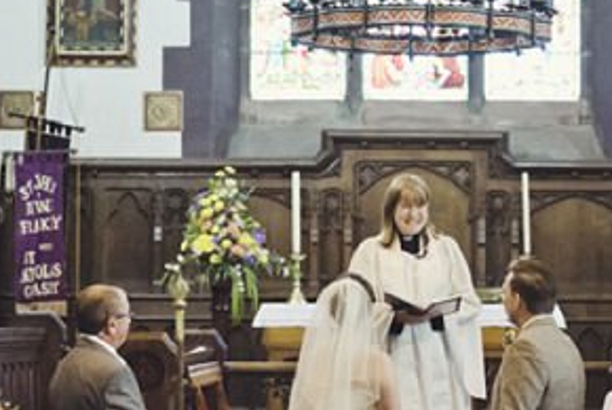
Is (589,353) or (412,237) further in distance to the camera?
(589,353)

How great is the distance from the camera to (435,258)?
8.14 m

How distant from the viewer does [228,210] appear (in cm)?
1420

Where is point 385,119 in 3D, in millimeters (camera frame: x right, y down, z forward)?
(676, -729, 17446)

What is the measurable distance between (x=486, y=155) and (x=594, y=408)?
2251 mm

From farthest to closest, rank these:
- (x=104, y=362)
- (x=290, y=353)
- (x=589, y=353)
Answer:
(x=589, y=353)
(x=290, y=353)
(x=104, y=362)

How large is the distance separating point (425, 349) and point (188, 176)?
8.70m

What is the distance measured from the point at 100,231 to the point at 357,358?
10072 mm

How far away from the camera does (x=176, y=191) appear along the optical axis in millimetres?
16706

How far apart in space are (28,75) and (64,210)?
1.89m

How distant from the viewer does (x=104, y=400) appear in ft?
21.0

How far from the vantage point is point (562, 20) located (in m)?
17.8

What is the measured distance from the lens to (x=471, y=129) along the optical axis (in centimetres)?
1660

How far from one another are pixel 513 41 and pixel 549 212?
4.18 metres

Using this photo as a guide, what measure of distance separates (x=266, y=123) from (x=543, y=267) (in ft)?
35.4

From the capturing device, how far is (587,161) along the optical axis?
1653 centimetres

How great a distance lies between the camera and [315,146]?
56.5 feet

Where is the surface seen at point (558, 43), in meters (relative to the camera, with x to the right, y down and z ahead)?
(2.20, -1.41, 17.76)

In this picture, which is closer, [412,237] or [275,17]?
[412,237]

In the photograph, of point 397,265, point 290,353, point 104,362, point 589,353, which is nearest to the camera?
point 104,362

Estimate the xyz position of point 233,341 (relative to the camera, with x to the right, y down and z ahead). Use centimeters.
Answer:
(-57, 107, 1608)

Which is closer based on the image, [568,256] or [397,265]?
[397,265]

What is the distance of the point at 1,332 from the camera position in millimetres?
10882
